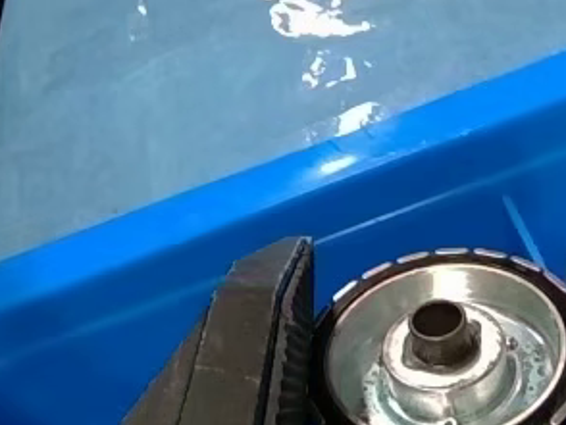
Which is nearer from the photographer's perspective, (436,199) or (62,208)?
(436,199)

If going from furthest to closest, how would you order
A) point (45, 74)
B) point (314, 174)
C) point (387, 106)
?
point (45, 74), point (387, 106), point (314, 174)

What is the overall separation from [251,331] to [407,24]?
216 millimetres

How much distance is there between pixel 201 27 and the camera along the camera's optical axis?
0.32 metres

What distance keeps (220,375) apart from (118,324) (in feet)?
0.25

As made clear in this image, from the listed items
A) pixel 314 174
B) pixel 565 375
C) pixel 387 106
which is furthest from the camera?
pixel 387 106

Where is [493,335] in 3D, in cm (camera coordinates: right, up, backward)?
(2.4, -1.4, -8.5)

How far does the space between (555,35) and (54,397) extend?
18.2 centimetres

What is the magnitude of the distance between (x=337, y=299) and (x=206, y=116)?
18.3 cm

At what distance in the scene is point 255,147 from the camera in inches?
9.96

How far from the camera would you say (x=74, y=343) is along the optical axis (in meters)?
0.14

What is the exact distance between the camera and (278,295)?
0.08 m

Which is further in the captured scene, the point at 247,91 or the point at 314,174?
the point at 247,91

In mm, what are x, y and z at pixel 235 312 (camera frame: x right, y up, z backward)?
(-5, -10, -78)

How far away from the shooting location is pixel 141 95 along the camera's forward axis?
11.67 inches

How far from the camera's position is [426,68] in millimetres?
250

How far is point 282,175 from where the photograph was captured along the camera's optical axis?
0.451 ft

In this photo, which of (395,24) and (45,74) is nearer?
(395,24)

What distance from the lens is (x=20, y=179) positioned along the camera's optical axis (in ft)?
0.94

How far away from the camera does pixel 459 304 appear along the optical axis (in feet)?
0.28

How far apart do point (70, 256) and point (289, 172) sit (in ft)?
0.14

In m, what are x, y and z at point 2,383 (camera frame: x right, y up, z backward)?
(-0.051, -0.031, -0.145)

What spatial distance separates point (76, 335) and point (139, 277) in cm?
1.8
